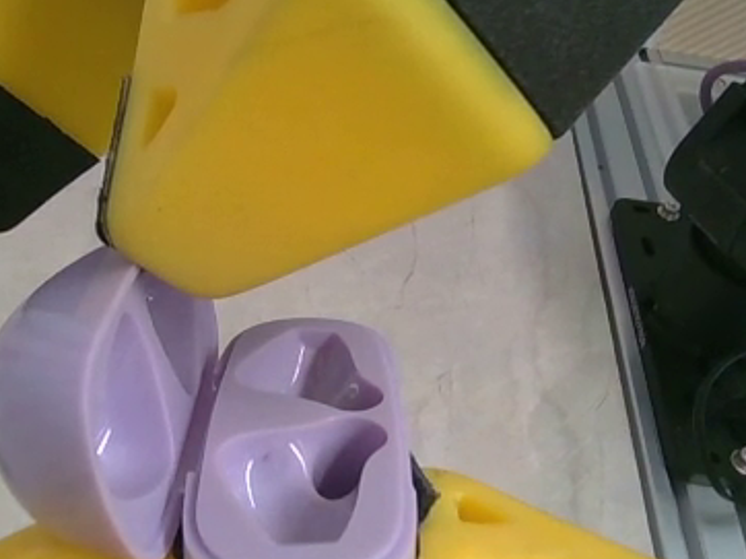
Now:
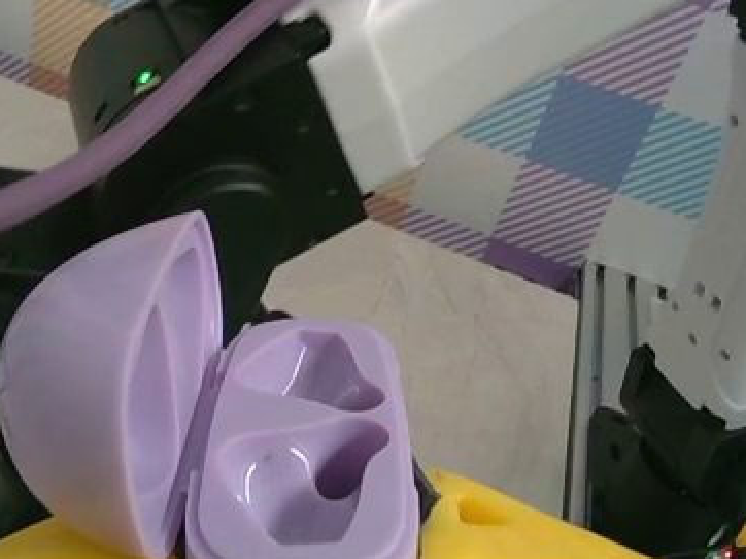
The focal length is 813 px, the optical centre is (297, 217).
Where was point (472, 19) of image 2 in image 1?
out of view
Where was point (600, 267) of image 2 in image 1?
hidden
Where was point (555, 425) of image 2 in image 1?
[577, 232]
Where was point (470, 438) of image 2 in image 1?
[494, 271]
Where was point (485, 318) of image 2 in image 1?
hidden
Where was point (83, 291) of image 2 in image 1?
moved
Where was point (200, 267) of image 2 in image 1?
moved
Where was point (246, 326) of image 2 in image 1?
moved
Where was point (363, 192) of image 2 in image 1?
moved
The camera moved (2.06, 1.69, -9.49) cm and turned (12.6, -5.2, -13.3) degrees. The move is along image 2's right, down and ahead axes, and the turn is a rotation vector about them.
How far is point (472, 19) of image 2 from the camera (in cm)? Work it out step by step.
Match in image 1: out of view, so can't triangulate
Depth ≈ 20.5 cm
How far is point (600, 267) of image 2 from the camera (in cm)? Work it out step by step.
Match in image 1: hidden, so can't triangulate
Depth ≈ 77.2 cm
